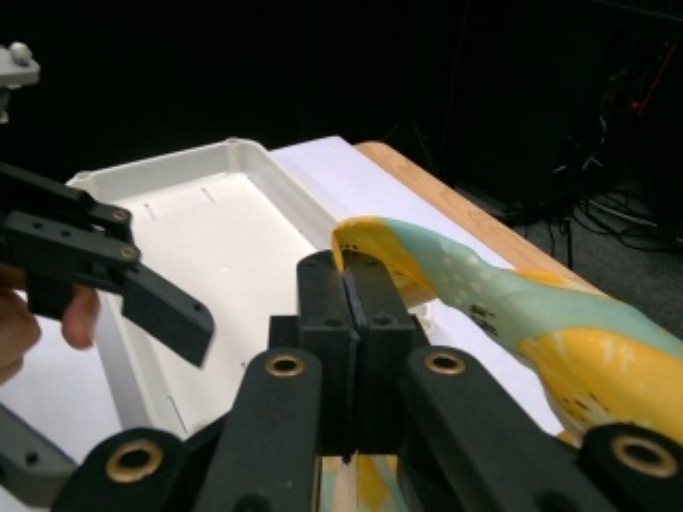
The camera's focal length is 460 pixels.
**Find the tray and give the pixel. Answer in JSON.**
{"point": [210, 246]}

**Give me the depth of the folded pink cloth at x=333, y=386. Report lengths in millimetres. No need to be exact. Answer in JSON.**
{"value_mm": null}

